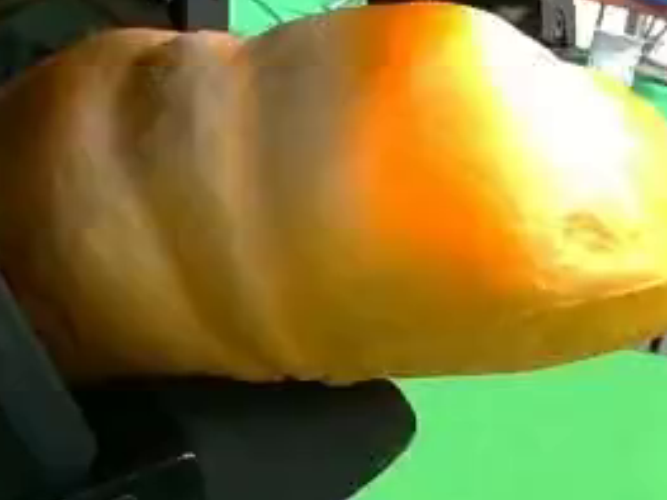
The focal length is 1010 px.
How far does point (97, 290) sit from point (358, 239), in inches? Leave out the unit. 1.0
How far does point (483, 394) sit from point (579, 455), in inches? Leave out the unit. 2.2
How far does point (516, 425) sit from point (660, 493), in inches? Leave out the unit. 2.6
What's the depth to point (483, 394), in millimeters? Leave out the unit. 459
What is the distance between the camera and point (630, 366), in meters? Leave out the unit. 0.526
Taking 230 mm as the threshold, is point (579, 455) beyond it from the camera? Yes
